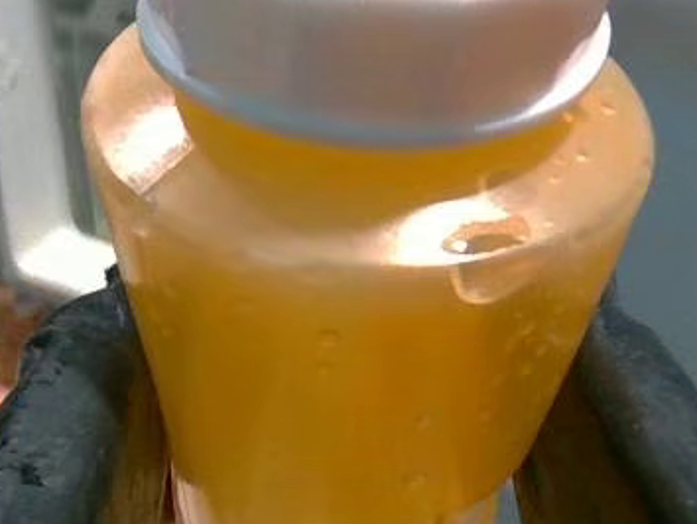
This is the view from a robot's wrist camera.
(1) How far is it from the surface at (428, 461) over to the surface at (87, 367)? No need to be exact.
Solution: 3 cm
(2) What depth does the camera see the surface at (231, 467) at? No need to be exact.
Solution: 7 cm
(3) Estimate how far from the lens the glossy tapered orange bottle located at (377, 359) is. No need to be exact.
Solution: 6 cm
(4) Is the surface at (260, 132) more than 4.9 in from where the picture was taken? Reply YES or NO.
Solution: NO
